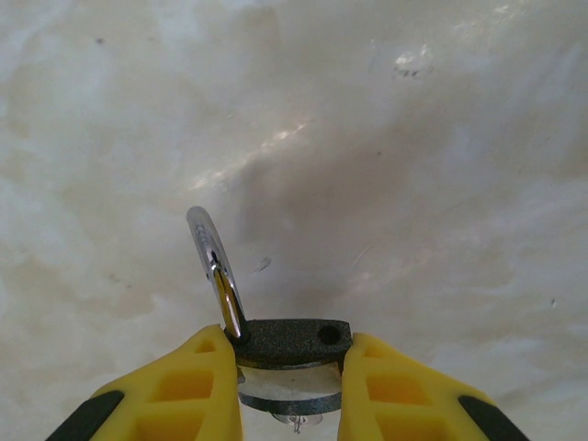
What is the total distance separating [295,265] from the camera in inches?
4.78

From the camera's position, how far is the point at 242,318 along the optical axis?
0.086 meters

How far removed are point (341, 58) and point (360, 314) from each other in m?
0.082

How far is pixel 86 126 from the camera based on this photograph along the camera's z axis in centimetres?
11.5

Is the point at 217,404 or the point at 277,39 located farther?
the point at 277,39

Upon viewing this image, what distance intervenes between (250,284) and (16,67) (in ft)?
0.331

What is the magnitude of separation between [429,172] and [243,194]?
5.7 centimetres

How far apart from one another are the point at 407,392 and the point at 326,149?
6.8 centimetres

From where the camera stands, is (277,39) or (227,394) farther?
(277,39)

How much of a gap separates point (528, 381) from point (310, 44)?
0.132m

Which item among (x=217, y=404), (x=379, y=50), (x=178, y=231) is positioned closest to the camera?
(x=217, y=404)

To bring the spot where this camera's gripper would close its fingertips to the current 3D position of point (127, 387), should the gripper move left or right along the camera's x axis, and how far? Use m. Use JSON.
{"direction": "left", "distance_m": 0.030}

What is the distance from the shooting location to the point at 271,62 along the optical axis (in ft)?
0.331

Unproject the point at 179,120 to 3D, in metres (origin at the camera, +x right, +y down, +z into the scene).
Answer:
(-0.033, -0.031, 0.110)

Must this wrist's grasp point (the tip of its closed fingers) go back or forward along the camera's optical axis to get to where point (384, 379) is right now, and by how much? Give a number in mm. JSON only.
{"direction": "back", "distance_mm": 24}

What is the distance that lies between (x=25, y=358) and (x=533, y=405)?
203 mm

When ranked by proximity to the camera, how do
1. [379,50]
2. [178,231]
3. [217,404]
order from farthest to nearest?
[178,231] > [379,50] > [217,404]

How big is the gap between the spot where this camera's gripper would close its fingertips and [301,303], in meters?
0.033

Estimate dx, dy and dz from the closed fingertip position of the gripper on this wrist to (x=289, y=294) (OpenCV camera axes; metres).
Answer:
(0.000, -0.010, 0.032)

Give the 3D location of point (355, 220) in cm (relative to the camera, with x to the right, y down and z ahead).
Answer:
(2.1, -0.1, 11.3)

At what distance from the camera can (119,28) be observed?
4.07 inches

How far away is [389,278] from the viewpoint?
0.119m

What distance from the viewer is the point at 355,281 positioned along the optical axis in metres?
0.120

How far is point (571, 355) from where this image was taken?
0.390 feet

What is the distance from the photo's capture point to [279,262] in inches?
4.79

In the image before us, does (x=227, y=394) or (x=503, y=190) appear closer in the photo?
(x=227, y=394)

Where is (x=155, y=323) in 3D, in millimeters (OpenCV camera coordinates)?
(-51, 38, 138)
